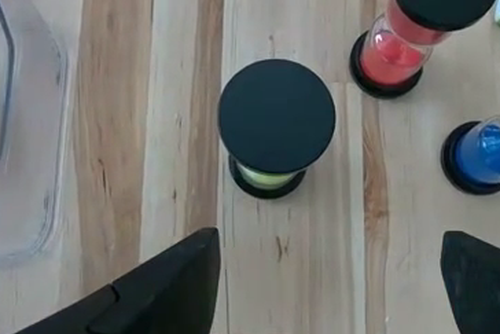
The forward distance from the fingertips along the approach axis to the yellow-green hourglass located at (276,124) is 7.3 centimetres.
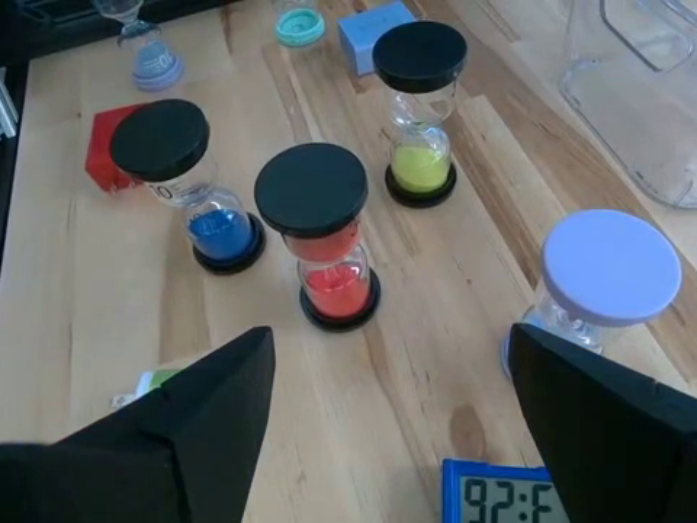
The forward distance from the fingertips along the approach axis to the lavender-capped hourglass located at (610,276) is 5.0 centimetres.
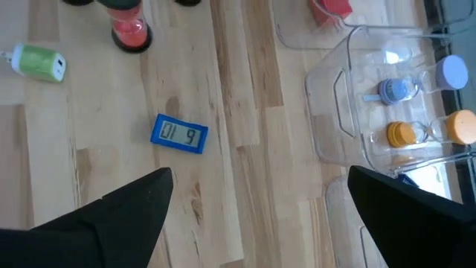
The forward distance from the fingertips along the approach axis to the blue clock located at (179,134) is 17.7 centimetres.
